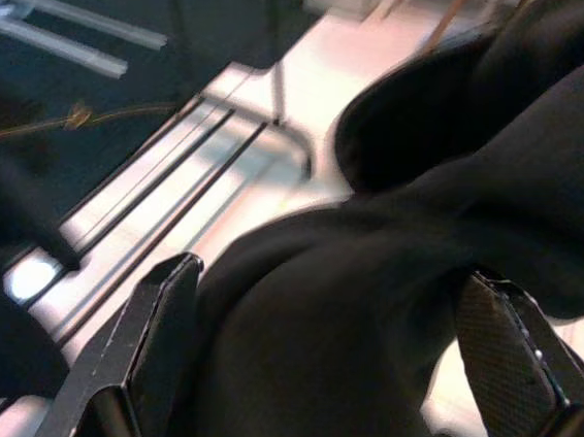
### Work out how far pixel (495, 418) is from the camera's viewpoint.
82 mm

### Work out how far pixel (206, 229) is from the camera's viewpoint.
1027 mm

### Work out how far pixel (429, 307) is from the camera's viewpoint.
101 mm

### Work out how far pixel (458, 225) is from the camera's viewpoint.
99 mm

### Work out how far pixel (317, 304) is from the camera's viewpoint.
93 mm

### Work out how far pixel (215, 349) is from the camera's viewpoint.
107 mm

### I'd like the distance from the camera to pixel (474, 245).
97 mm

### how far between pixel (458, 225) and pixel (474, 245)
6 mm

